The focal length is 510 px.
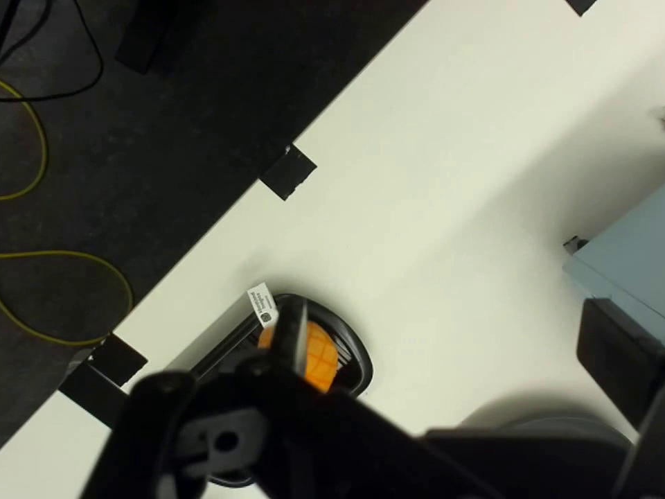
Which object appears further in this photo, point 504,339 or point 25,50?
point 25,50

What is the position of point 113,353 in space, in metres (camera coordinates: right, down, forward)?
(-0.245, 0.117, 0.572)

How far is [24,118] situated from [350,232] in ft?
3.600

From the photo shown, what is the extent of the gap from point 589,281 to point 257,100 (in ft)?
3.303

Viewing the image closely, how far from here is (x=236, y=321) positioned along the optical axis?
0.566 metres

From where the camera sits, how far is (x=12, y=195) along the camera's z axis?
132.8 cm

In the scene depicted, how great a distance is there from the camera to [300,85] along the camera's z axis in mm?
1293

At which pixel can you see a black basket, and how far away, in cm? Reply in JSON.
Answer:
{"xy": [362, 350], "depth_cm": 56.1}

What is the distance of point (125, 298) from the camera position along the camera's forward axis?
4.719 feet

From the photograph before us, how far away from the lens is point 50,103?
49.42 inches

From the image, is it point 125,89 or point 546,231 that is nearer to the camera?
point 546,231

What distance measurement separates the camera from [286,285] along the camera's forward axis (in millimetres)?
556

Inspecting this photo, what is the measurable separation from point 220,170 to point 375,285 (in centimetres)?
89.1

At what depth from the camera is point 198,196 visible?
136.5 centimetres

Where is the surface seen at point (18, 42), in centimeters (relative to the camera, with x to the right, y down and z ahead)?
(-73.1, -48.1, 119.9)

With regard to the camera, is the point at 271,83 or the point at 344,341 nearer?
the point at 344,341

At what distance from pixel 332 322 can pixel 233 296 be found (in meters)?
0.111

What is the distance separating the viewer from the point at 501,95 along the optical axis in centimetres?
50.3
